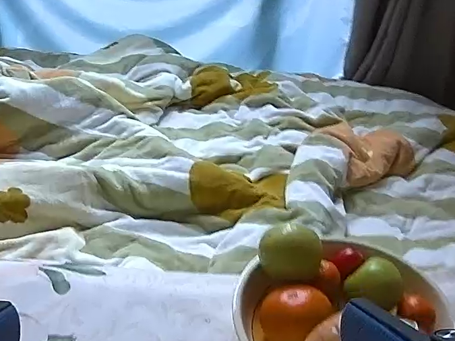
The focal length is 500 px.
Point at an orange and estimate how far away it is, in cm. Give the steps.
Position in the image: (288, 311)
Edge pixels: (265, 339), (315, 287)
Size in pixels = √((315 − 265)² + (339 − 287)²) = 72 px
Real size ≈ 5.4 cm
Depth = focal length × real size / size in pixels = 500 × 5.4 / 72 = 37.5 cm
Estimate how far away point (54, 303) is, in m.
0.408
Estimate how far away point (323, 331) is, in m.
0.314
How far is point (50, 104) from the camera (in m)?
0.925
